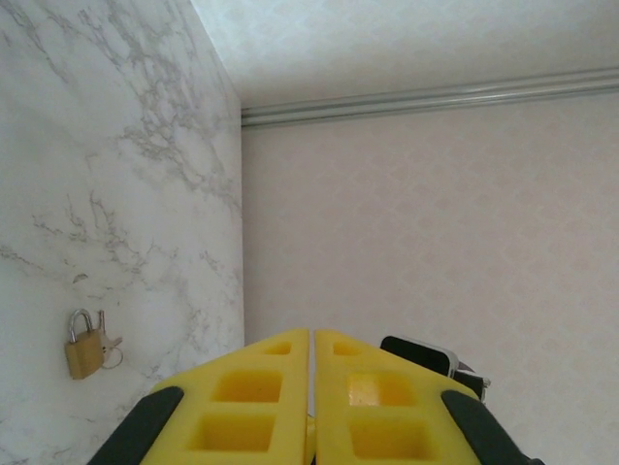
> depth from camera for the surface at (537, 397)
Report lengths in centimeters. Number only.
63.9
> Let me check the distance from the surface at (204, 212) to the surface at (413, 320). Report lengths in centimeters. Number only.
41.7
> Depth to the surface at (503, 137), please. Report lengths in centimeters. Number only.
73.9
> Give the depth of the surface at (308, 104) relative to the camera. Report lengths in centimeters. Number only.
76.6
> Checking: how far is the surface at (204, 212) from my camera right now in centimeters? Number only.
50.3
